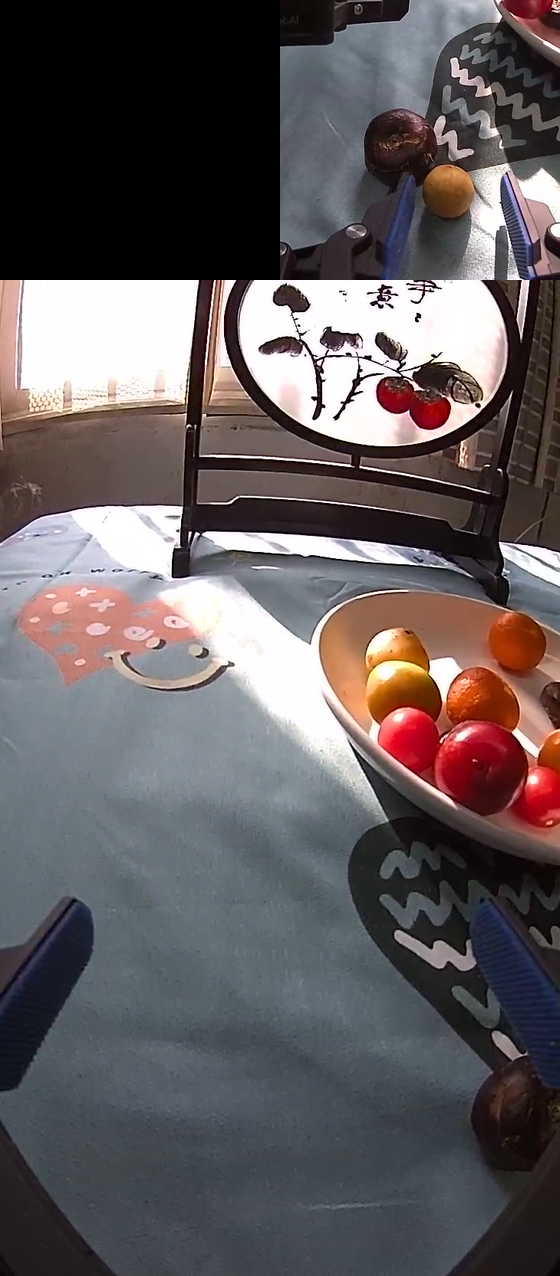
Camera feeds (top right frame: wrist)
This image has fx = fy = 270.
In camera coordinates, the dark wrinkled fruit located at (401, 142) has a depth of 14.6 cm.
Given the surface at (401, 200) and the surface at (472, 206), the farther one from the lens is the surface at (472, 206).
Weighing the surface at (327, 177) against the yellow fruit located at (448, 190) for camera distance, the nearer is the yellow fruit located at (448, 190).
